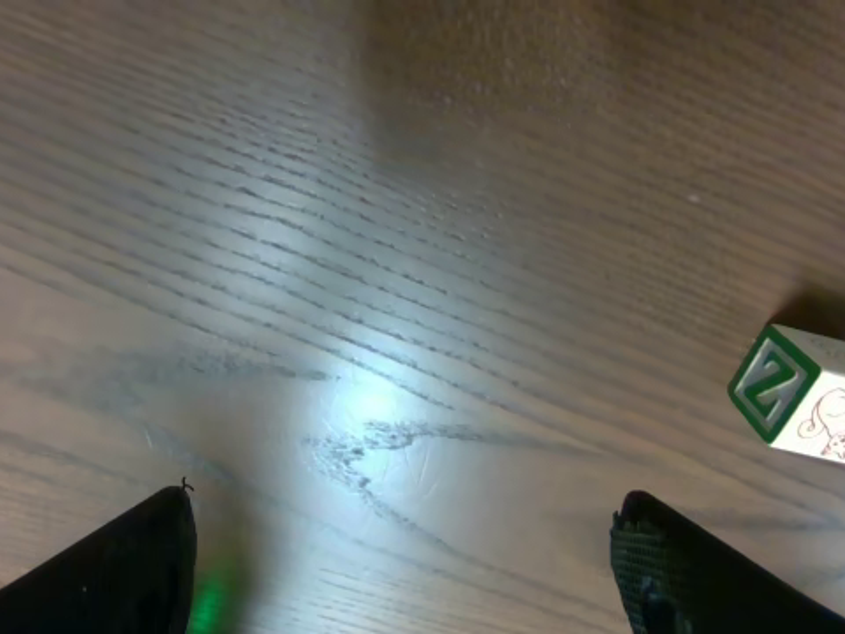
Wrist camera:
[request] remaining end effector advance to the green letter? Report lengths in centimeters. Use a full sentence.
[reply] Moving straight along its axis, the tool tip reaches the level of the green letter after 6.9 cm.
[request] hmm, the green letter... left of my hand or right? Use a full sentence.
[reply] Aligning the TCP with the green letter requires a shift to the right.
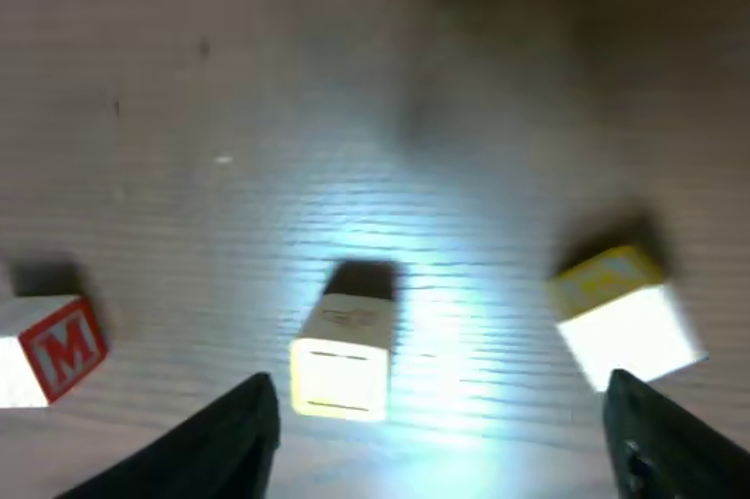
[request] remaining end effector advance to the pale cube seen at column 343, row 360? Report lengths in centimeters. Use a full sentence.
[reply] Moving straight along its axis, the tool tip reaches the level of the pale cube seen at column 343, row 360 after 4.6 cm.
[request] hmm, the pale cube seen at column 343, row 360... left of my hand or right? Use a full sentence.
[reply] Aligning the TCP with the pale cube seen at column 343, row 360 requires a shift to the left.
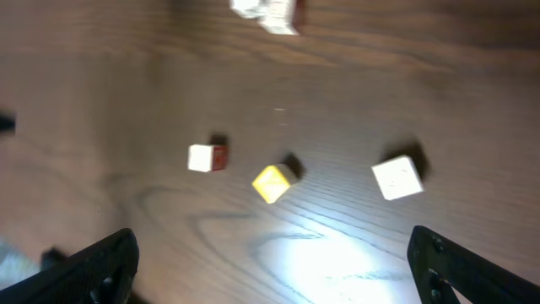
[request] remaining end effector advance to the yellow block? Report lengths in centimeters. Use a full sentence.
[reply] Moving straight along its axis, the tool tip reaches the level of the yellow block after 17.0 cm.
